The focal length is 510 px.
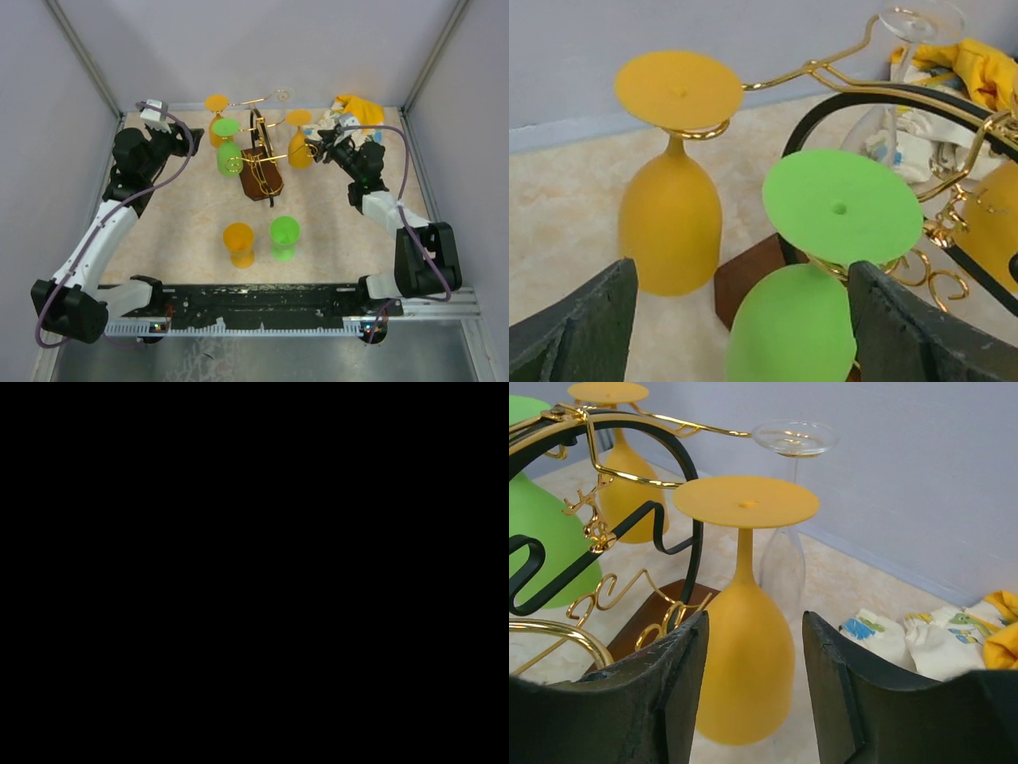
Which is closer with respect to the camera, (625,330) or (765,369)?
(625,330)

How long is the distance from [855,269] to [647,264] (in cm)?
24.3

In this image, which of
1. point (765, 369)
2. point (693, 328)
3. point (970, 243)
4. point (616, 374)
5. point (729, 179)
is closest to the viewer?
point (616, 374)

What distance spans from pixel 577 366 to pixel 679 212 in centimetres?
24.0

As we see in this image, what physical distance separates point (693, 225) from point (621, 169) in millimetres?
263

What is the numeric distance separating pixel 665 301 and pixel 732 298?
0.065m

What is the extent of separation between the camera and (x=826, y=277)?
272 mm

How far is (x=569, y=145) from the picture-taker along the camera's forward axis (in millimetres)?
582

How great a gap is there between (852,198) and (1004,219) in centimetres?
11.2

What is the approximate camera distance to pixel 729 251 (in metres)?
0.532

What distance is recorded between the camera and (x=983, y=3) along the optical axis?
30.60 inches

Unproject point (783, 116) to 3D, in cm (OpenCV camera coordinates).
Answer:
(2.6, -9.9, 67.9)

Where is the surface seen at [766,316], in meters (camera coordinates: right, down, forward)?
(0.002, 0.070, 0.282)

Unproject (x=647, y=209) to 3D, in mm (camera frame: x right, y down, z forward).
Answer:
(-78, 13, 336)

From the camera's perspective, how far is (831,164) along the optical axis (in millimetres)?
255

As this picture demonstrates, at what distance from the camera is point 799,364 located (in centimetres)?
27.9

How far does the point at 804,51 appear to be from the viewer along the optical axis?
69.0 centimetres

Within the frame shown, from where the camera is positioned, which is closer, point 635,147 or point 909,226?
point 909,226

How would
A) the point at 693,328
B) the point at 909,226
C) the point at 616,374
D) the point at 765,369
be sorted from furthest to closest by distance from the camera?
1. the point at 693,328
2. the point at 765,369
3. the point at 909,226
4. the point at 616,374

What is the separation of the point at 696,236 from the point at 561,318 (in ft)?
0.818

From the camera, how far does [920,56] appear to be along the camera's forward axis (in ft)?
2.460

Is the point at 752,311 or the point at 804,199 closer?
the point at 804,199

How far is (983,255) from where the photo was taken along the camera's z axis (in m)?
0.314
